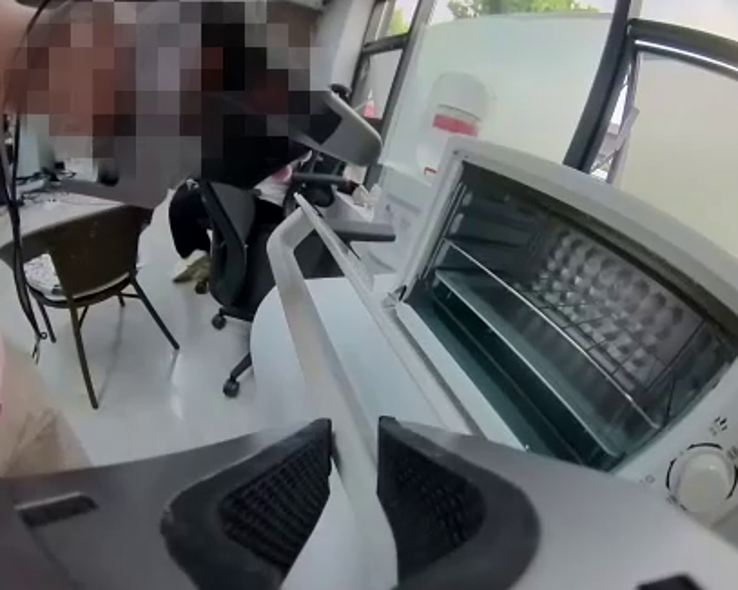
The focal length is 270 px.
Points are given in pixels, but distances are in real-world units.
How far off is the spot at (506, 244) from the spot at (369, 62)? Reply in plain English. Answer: The vector from the spot at (369, 62) to the spot at (506, 244) has a length of 118 inches.
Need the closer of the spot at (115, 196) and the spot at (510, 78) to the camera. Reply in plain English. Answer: The nearer to the camera, of the spot at (115, 196) and the spot at (510, 78), is the spot at (115, 196).
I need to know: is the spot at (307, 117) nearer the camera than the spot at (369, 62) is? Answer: yes
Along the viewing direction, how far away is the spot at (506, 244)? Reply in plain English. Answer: Looking through the camera, the spot at (506, 244) is about 17 inches away.
